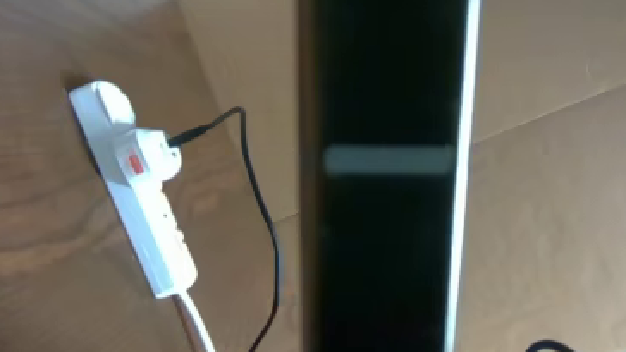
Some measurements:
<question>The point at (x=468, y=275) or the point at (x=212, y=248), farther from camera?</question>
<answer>The point at (x=468, y=275).</answer>
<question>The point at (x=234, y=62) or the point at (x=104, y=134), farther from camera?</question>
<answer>The point at (x=234, y=62).</answer>
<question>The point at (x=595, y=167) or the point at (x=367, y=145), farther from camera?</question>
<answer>The point at (x=595, y=167).</answer>
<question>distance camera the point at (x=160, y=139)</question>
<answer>0.524 meters.</answer>
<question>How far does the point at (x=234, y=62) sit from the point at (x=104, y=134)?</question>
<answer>0.459 meters.</answer>
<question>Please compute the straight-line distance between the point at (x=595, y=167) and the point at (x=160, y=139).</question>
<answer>0.656 meters.</answer>
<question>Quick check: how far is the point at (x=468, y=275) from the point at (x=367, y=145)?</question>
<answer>0.890 meters.</answer>
